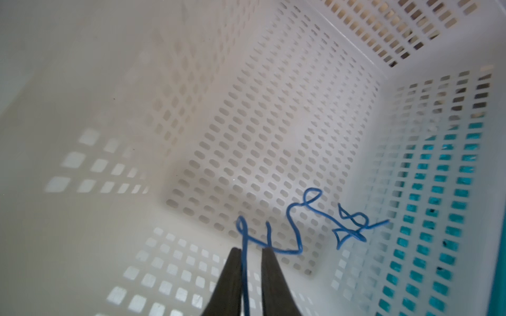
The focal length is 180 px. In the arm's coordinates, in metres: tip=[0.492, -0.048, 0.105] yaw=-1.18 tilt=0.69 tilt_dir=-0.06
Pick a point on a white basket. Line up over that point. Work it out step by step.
White basket: pixel (181, 112)
Spot straight below the gripper: (223, 224)
Offset right in the picture ≈ -0.043 m
Offset up in the picture ≈ 0.093 m
Picture right, in the arm's axes = (cos(yaw), sin(yaw)) = (cos(-1.18), sin(-1.18)) = (0.381, -0.925)
Picture up, in the arm's axes = (-sin(yaw), cos(yaw)) = (0.925, 0.381)
Move = offset right * picture right + offset up * picture up = -0.043 * (0.381, -0.925) + 0.093 * (0.925, 0.381) = (0.070, 0.075) m
Target = tip + move = (0.492, -0.048) + (0.070, 0.075) = (0.562, 0.027) m
Length of the move = sqrt(0.070^2 + 0.075^2) = 0.103 m
Lined up already (within 0.02 m)? 0.103 >= 0.02, so no
